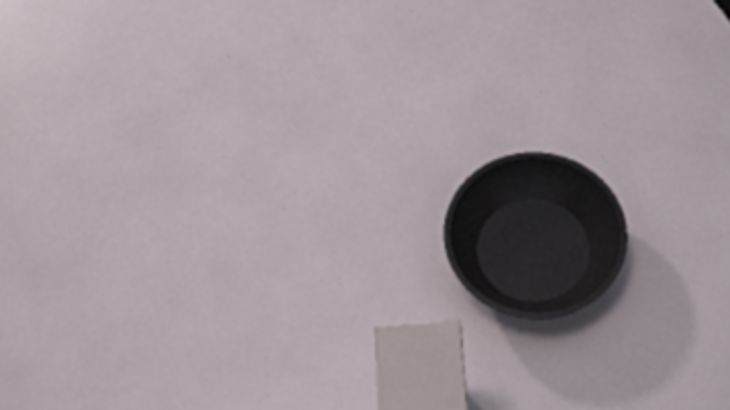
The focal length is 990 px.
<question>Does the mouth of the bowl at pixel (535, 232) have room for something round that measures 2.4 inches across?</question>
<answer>Yes.</answer>
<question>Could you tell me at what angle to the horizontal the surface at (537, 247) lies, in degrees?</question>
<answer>0</answer>
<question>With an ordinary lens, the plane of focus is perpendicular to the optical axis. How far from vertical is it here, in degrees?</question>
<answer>63</answer>
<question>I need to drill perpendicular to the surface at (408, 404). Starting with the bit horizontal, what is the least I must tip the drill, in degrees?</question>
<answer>90</answer>
